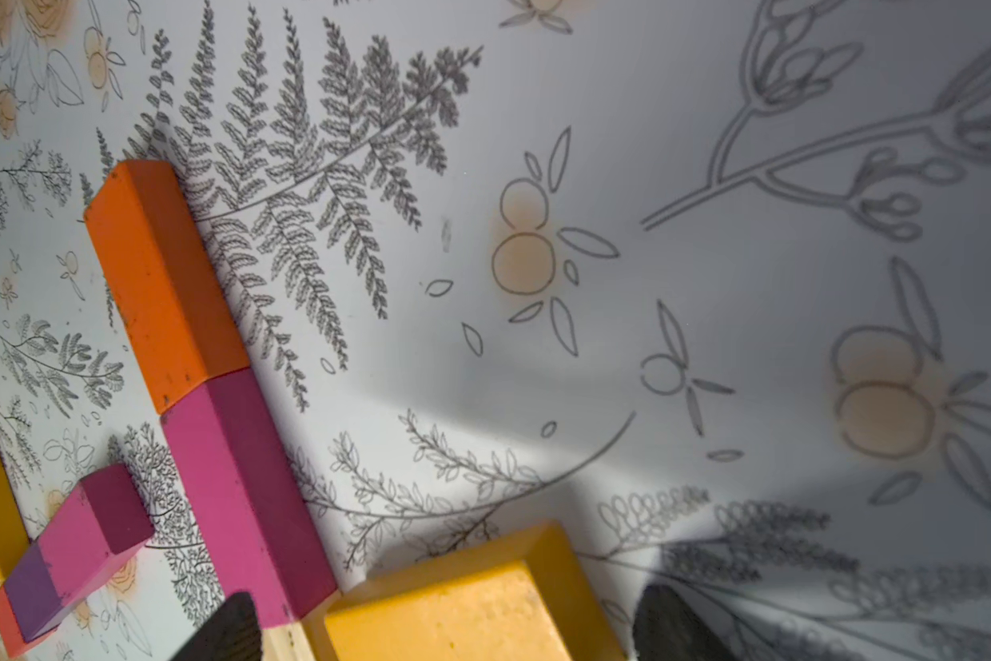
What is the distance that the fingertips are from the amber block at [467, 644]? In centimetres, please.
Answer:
Looks like 1.1 centimetres.
